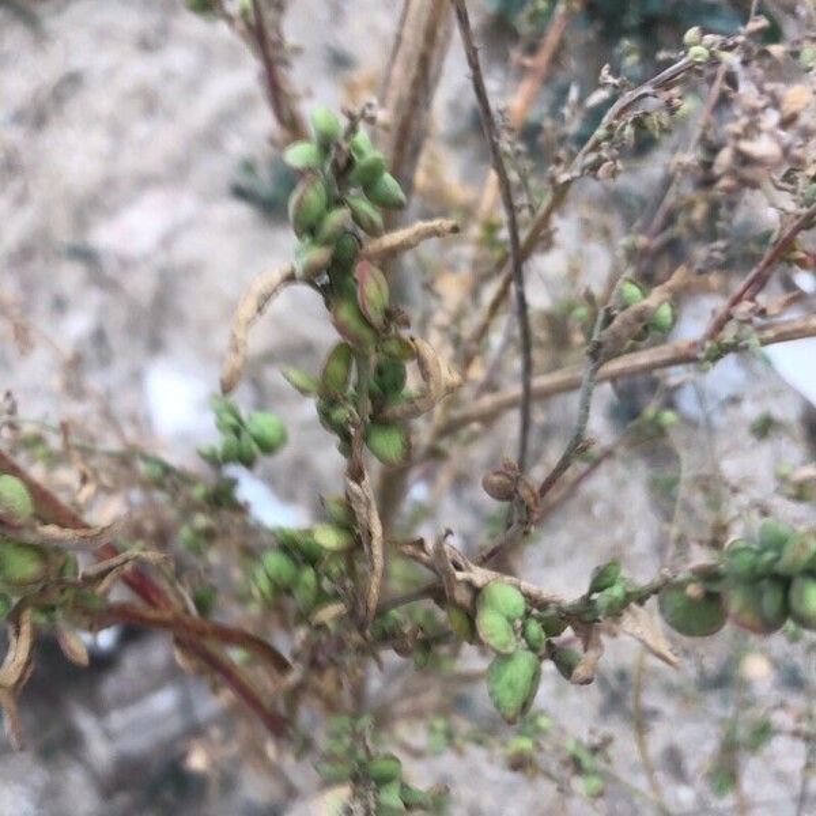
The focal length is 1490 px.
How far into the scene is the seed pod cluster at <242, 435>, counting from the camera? The seed pod cluster at <242, 435> sits about 21 cm away.
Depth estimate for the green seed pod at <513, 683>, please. Around 15 cm.
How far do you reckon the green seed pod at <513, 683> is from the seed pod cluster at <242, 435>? Roughly 7 cm in a straight line.
